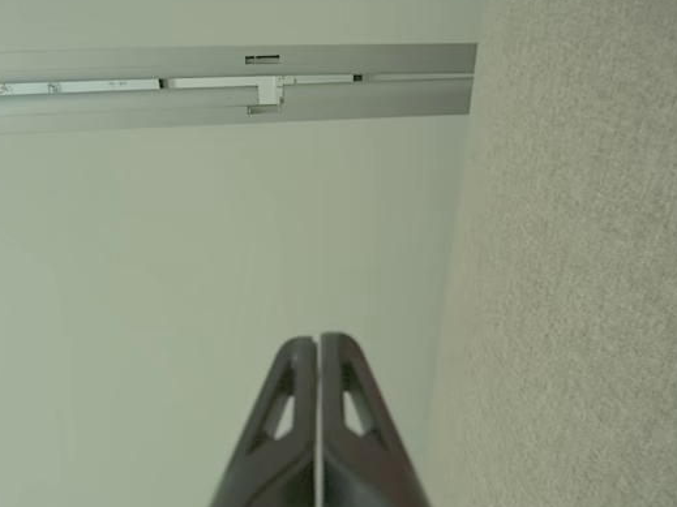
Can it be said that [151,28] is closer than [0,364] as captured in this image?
Yes

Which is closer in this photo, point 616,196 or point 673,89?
point 673,89

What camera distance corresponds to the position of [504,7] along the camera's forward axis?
35.2 centimetres

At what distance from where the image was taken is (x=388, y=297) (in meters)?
0.826

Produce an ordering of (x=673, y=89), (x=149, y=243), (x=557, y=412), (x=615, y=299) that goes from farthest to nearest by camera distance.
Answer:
(x=149, y=243)
(x=557, y=412)
(x=615, y=299)
(x=673, y=89)

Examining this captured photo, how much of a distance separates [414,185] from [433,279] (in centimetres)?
13.2

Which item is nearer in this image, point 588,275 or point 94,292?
point 588,275

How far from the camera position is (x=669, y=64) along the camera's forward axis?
205 millimetres

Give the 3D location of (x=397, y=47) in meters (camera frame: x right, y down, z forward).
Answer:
(0.059, -0.214, 0.690)

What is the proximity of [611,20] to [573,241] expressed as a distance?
3.22 inches

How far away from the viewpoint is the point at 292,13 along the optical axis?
0.659m

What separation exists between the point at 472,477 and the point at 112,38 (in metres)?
0.538

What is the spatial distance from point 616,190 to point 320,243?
0.558 metres

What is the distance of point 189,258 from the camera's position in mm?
763

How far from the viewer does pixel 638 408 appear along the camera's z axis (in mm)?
217

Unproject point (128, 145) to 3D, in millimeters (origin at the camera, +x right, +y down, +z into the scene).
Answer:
(-230, -117, 689)

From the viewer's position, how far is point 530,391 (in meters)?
0.300

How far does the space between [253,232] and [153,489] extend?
46.5cm

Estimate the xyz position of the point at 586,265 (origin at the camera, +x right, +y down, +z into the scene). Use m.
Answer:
(0.094, 0.005, 0.252)

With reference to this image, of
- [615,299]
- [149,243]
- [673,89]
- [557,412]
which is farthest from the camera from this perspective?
[149,243]

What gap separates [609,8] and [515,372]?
0.167 meters

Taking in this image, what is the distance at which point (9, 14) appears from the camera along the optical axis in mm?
619

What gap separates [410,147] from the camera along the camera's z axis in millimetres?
734
